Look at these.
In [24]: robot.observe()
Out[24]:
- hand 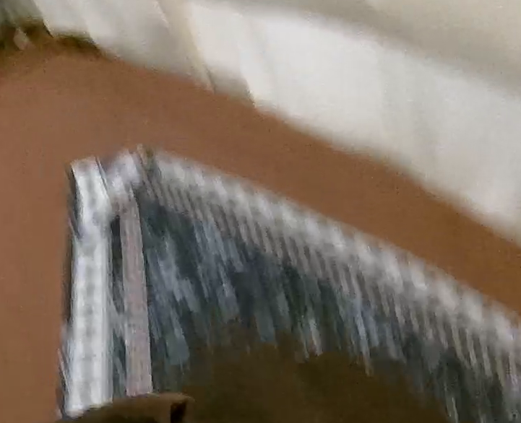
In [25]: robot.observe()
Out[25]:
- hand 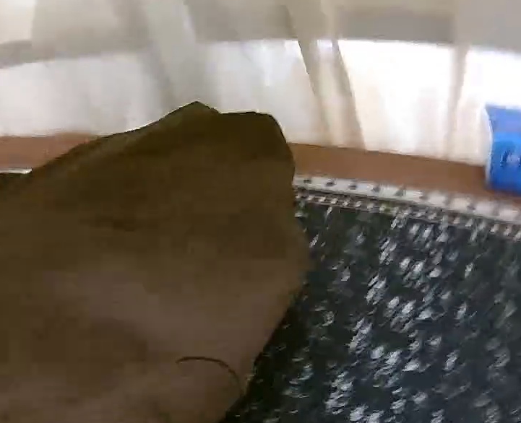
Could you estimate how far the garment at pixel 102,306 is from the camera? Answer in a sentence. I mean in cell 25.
That's 370 mm.
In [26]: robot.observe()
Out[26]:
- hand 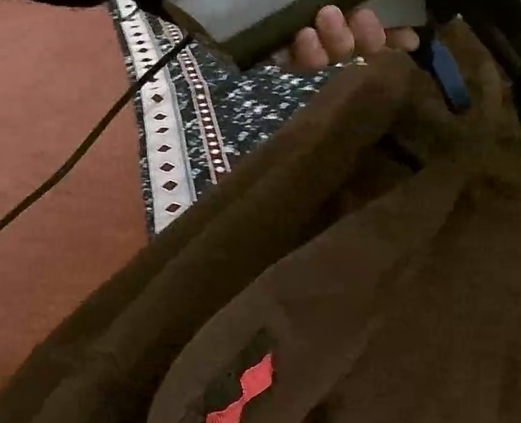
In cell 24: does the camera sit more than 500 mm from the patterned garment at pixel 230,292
no
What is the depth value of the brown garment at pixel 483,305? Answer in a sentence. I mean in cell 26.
That's 245 mm.
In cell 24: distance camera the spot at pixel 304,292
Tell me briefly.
342 mm from the camera.
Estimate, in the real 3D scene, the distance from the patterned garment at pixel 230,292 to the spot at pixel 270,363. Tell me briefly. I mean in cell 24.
Best guess: 62 mm.
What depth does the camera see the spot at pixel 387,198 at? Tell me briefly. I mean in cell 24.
Roughly 415 mm from the viewpoint.
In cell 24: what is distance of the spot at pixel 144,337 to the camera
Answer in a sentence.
I'd estimate 319 mm.
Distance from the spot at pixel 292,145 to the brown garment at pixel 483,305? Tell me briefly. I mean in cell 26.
Looks like 144 mm.
